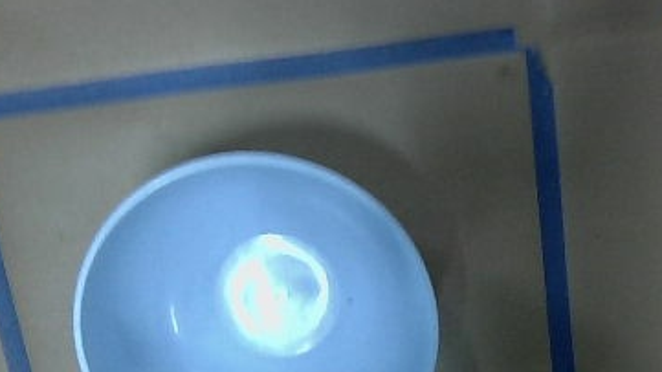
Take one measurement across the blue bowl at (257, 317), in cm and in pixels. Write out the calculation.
True size ≈ 14.0 cm
Edge pixels: (74, 325), (437, 325)
Size in the image = 437 − 74 = 363 px
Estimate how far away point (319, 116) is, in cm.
35.3
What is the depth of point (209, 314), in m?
0.370
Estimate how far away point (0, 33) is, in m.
0.341
